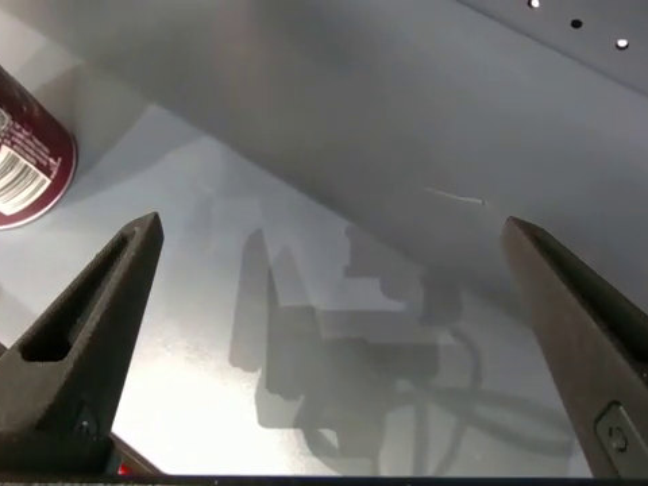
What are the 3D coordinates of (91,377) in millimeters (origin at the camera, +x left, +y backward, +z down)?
(42, -78, 24)

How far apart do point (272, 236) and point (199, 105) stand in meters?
0.09

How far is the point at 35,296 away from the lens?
209mm

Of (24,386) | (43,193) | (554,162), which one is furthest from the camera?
(554,162)

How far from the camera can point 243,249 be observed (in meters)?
0.23

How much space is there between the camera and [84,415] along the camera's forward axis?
0.248ft

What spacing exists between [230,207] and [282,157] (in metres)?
0.04

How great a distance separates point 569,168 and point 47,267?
27.5cm

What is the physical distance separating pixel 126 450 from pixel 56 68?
0.707ft

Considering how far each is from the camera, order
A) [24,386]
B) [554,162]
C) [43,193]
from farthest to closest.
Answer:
[554,162] > [43,193] > [24,386]

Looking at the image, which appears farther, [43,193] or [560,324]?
[43,193]

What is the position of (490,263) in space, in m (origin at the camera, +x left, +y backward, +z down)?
(-0.084, -0.227, 0.011)

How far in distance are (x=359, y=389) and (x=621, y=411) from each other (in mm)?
139

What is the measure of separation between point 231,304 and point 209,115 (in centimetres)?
10.8

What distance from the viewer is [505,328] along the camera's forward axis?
21.9 cm

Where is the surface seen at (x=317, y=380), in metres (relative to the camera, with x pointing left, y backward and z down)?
(0.003, -0.207, 0.064)

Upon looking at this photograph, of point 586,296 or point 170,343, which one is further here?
point 170,343

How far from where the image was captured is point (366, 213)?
23.3cm

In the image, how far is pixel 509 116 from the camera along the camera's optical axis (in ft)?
0.81

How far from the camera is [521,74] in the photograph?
25.5cm

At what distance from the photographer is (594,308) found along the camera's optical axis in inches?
3.60

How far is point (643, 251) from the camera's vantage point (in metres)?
0.23
